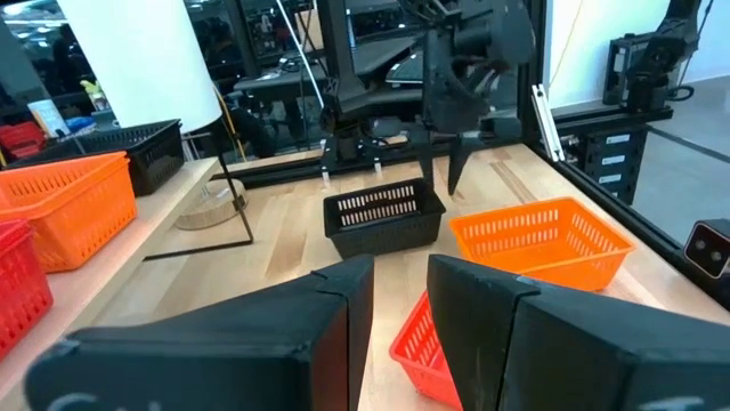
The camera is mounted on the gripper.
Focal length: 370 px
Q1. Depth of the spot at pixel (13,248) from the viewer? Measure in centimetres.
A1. Around 22.5 cm

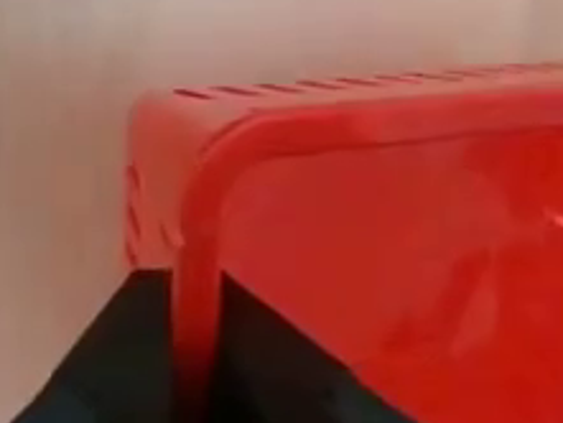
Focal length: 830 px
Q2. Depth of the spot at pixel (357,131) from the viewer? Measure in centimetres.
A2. Around 9.0 cm

